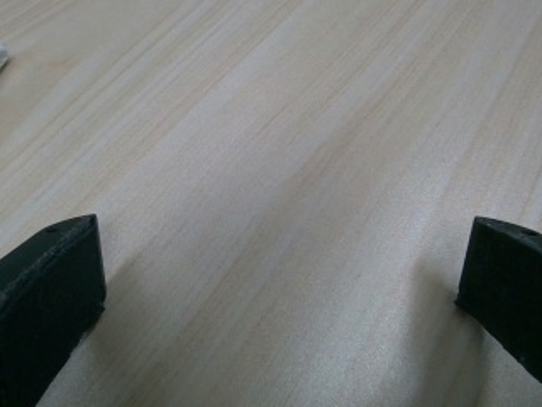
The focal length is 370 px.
The distance of the surface at (x=292, y=328) from the surface at (x=248, y=243) is about 0.025 meters.
Relative to the camera, the surface at (x=292, y=328) sits at a depth of 0.094 meters.
The surface at (x=92, y=139) has a depth from the camera of 0.116 meters.
The direct distance between the surface at (x=453, y=173) and the surface at (x=254, y=75) works out to 0.074 meters.
The vector from the surface at (x=92, y=139) to the surface at (x=283, y=163) has a length of 0.063 meters.
Relative to the camera, the surface at (x=254, y=75) sits at a depth of 0.132 meters.
